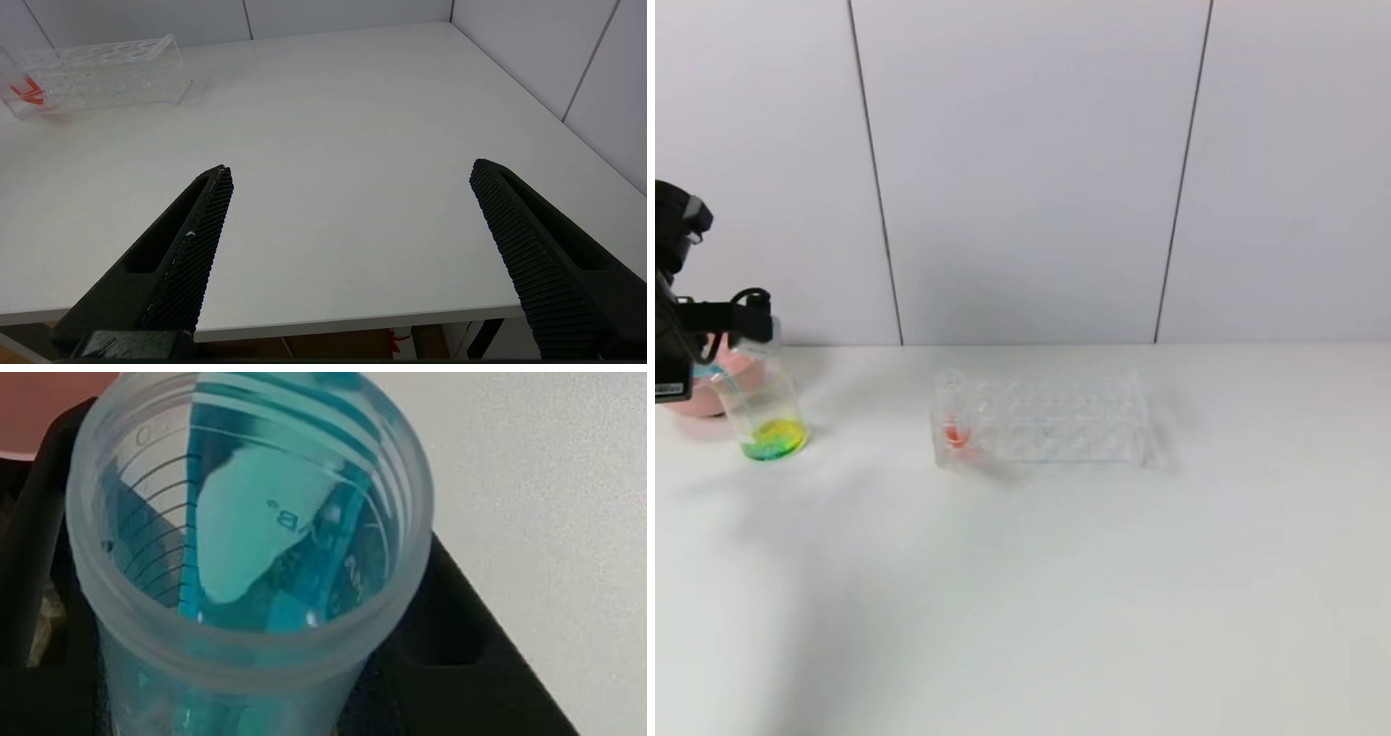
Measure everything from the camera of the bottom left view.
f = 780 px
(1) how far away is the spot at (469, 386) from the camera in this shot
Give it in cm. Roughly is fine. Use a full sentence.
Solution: The spot at (469, 386) has a depth from the camera of 24 centimetres.
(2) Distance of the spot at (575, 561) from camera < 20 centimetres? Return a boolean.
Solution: False
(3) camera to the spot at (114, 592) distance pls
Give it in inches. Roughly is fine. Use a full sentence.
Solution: The distance between the lens and the spot at (114, 592) is 3 inches.
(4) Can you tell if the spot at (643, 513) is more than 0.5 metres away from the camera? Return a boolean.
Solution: False
